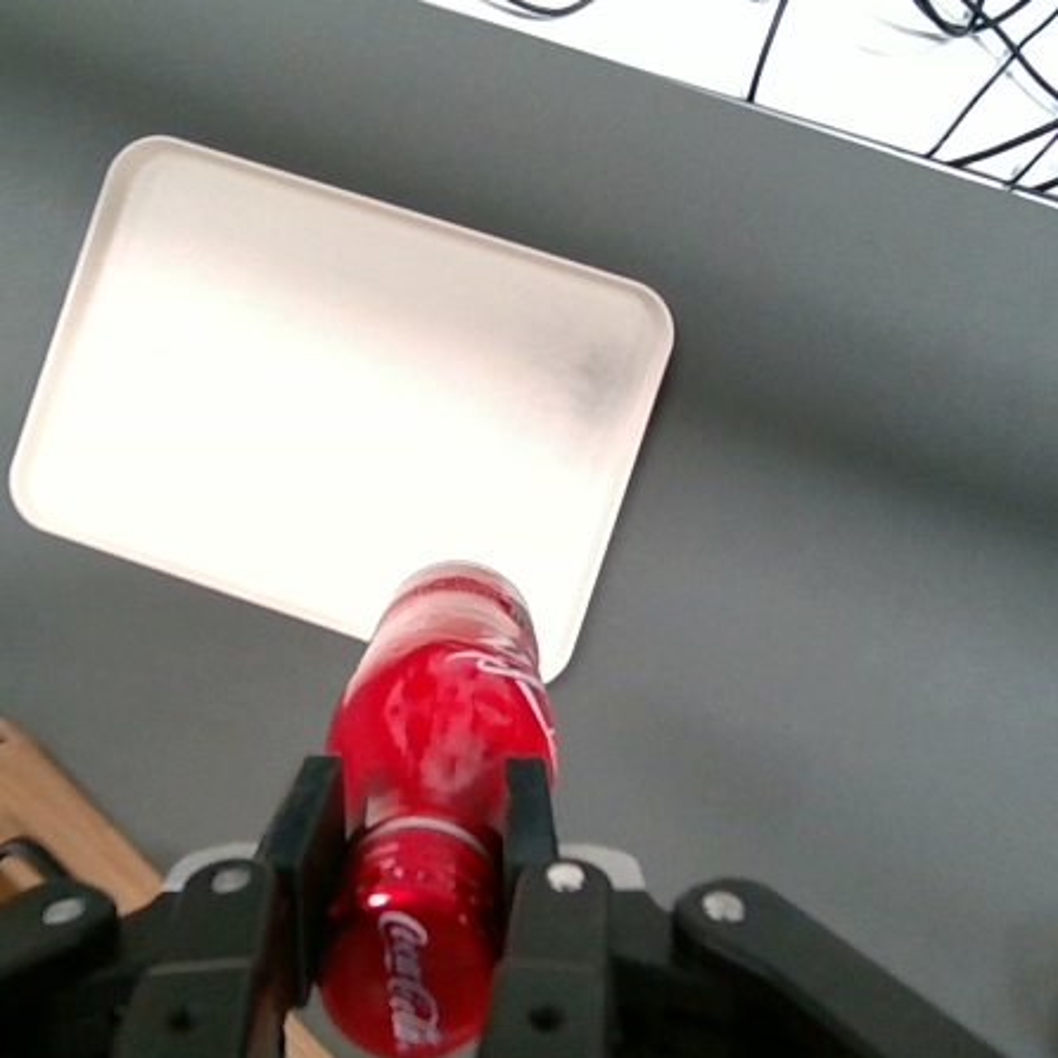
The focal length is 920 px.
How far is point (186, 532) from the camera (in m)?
0.596
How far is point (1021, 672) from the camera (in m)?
0.569
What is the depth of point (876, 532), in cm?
57.4
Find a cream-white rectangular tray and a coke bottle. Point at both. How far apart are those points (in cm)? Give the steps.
Cream-white rectangular tray: pixel (316, 392), depth ≈ 59.3 cm
Coke bottle: pixel (442, 705), depth ≈ 16.6 cm
Gap in the image plane ≈ 14.0 cm
Depth gap = 59.3 - 16.6 = 42.7 cm
Straight-line distance = √(gap in the image plane² + depth gap²) = √(14.0² + 42.7²) = 44.9 cm
